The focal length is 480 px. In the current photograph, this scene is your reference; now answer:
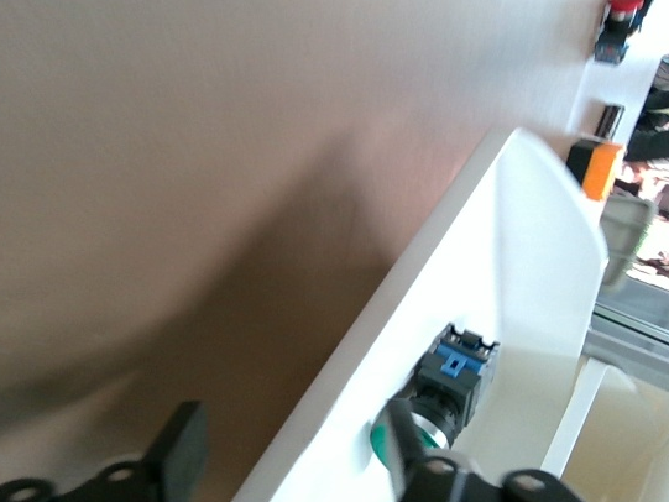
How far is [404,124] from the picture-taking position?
0.301 m

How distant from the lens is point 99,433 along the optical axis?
0.645 ft

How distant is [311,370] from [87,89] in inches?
9.07

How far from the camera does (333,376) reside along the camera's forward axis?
0.559 ft

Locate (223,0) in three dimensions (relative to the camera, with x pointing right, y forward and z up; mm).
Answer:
(-40, 167, 89)

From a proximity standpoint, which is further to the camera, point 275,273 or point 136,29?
point 275,273

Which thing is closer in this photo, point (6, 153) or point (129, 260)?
point (6, 153)

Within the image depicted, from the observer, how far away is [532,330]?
37.4 centimetres

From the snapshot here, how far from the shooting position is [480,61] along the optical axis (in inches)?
13.91

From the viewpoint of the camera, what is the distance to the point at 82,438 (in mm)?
190

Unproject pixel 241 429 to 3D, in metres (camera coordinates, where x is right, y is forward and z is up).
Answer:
(-0.055, 0.281, -0.105)

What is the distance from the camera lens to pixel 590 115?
2.484 ft

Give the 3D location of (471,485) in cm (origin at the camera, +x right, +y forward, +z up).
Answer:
(3.3, 11.5, -5.6)

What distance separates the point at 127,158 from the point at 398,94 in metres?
0.174

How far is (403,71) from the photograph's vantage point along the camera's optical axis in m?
0.277

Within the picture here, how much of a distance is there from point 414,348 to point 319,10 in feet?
0.536

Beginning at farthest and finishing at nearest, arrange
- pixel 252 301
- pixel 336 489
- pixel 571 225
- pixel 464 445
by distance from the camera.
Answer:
pixel 464 445 → pixel 571 225 → pixel 252 301 → pixel 336 489

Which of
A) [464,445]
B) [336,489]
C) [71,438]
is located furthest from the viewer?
[464,445]

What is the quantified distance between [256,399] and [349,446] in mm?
89

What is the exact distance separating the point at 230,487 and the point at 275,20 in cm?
26.4

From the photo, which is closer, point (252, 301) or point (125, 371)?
point (125, 371)

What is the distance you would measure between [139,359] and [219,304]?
0.142ft

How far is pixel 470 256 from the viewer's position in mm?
272
